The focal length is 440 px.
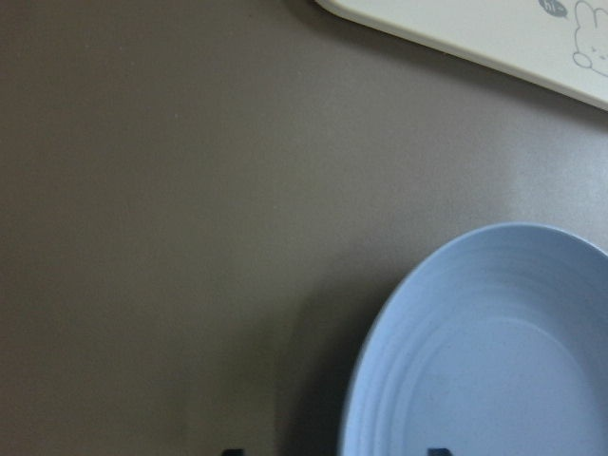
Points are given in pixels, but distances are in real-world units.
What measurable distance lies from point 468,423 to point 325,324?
8.7 centimetres

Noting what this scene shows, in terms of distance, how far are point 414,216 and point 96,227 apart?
157 mm

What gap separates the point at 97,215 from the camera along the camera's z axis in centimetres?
18.3

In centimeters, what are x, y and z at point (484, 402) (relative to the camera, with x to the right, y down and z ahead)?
(9.1, 8.7, 22.2)

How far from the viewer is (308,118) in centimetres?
22.9

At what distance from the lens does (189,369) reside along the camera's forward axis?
0.182 meters

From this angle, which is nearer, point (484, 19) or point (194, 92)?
point (194, 92)

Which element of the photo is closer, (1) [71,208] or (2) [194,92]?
(1) [71,208]

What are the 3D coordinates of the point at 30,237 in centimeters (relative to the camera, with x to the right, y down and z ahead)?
(-10.7, 0.3, 17.2)

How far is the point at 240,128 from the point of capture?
214 mm

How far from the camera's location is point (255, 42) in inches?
8.94

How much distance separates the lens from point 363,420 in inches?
7.28

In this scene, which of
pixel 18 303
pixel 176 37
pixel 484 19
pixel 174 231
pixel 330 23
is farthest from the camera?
pixel 484 19

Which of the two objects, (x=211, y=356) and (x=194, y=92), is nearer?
(x=211, y=356)

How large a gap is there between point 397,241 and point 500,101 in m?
0.126

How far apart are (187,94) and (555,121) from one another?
0.796 feet

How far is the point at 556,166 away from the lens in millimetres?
290

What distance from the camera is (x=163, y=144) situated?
19.9cm

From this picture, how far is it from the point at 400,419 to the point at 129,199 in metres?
0.155

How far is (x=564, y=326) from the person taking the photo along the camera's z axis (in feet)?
0.816

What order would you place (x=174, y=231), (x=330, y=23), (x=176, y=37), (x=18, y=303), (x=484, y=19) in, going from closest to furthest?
(x=18, y=303)
(x=174, y=231)
(x=176, y=37)
(x=330, y=23)
(x=484, y=19)

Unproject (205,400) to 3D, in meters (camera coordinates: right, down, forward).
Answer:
(-0.040, 0.070, 0.181)

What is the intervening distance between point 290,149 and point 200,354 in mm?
106
